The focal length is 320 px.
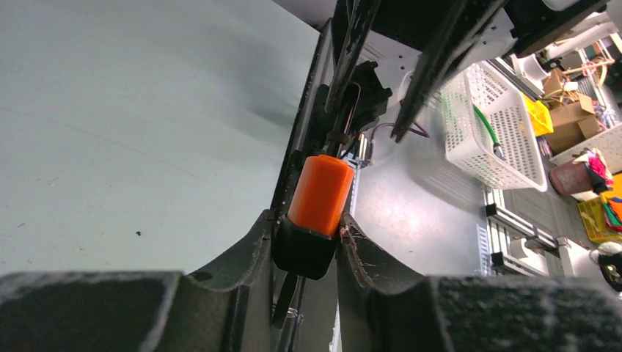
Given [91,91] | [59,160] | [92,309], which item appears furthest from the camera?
[91,91]

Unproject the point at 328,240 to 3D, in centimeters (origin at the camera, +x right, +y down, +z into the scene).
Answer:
(0.5, 2.2, 11.1)

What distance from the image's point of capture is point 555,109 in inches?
128.50

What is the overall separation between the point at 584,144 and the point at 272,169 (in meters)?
3.803

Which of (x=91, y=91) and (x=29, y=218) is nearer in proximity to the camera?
(x=29, y=218)

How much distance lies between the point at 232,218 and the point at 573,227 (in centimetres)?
369.7

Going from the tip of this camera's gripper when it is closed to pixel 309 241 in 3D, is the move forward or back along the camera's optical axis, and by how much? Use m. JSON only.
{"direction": "back", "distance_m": 0.039}

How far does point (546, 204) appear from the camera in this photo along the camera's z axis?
2.890 metres

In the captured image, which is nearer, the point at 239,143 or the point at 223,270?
the point at 223,270

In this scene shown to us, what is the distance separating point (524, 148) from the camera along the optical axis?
798mm

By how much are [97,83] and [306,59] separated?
0.367 metres

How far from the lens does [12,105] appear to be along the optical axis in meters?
0.343

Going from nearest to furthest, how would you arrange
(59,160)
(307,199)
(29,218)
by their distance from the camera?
(307,199) < (29,218) < (59,160)

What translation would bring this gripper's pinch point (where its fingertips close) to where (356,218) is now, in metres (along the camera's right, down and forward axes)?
(0.074, 0.052, 0.385)

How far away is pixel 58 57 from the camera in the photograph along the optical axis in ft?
1.266

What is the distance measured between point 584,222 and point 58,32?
4.237 m

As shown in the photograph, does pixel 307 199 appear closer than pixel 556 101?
Yes

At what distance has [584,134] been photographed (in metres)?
3.125

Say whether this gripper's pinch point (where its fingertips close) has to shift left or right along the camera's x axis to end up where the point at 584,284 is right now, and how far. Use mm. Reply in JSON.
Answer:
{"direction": "right", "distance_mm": 30}

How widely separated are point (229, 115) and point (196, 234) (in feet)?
0.625

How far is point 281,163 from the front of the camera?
502 mm

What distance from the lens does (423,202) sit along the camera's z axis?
642 mm

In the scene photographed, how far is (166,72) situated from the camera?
456 millimetres

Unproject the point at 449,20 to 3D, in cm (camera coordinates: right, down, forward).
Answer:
(5.8, -6.6, 13.3)

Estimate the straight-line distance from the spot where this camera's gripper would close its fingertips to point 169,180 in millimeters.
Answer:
310

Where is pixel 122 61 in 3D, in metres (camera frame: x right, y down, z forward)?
(-0.261, -0.157, 0.427)

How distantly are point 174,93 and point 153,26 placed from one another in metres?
0.119
